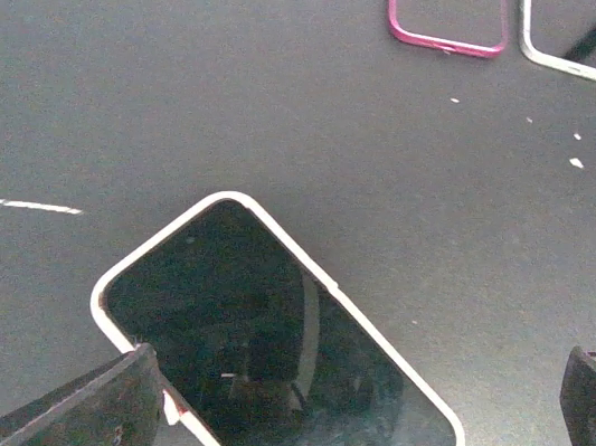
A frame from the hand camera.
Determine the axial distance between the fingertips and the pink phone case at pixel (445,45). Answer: 20.3 cm.
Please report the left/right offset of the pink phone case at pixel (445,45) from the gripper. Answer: 4.7 cm to the right.
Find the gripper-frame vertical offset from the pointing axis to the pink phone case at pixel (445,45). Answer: 5.5 cm up.
